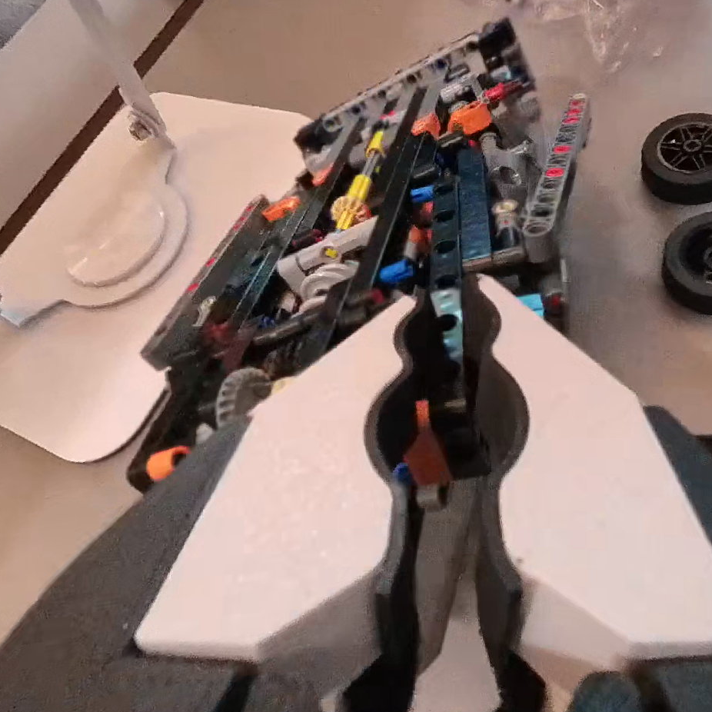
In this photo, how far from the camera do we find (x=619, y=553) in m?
0.068

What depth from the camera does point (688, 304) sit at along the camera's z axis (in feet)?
0.762

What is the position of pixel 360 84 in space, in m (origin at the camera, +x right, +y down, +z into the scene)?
(0.006, -0.163, 0.375)

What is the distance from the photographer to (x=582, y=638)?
6.2cm

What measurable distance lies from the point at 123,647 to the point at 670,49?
0.353 m

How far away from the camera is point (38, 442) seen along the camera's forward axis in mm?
332

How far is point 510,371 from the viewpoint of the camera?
0.100 metres

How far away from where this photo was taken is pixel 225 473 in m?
0.087

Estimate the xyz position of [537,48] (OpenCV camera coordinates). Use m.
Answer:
(0.104, -0.173, 0.335)

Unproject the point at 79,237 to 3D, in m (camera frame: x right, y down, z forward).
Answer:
(-0.152, -0.068, 0.384)

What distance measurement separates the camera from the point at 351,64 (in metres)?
0.386

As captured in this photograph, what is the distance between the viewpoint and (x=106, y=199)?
15.84 inches

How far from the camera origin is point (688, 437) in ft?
0.272
